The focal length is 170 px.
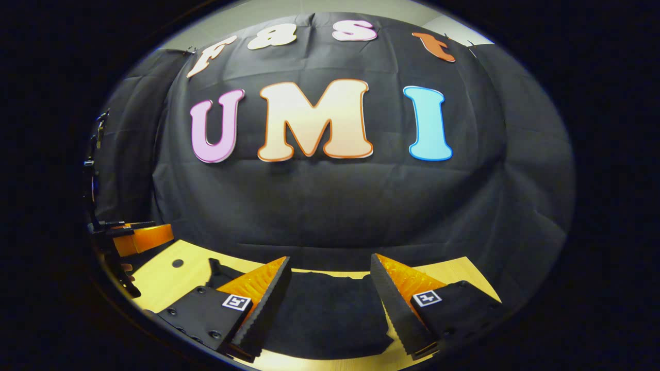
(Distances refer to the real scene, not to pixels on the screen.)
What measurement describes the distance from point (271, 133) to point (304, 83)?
223 millimetres

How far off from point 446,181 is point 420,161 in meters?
0.137

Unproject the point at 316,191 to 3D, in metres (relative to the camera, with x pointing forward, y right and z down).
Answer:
(0.523, -0.025, -0.035)

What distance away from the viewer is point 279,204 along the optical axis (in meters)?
0.543

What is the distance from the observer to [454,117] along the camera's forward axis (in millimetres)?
405

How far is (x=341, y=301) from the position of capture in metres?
0.306

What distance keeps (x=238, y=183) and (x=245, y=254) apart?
1.089 ft

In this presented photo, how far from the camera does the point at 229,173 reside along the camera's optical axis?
52.0 centimetres

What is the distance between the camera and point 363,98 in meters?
0.429

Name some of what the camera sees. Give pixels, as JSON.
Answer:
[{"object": "dark stand", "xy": [93, 175]}, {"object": "table", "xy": [153, 275]}]

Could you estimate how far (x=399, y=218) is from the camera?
0.540 metres

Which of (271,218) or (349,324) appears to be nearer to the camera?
(349,324)

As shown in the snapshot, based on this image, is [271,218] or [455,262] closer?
[455,262]

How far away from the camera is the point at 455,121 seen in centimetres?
40.9

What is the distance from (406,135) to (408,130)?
20mm

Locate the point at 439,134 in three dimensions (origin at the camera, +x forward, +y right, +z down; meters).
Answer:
(0.435, 0.383, -0.255)

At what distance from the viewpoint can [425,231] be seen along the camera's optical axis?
1.820 feet

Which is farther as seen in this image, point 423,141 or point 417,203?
point 417,203
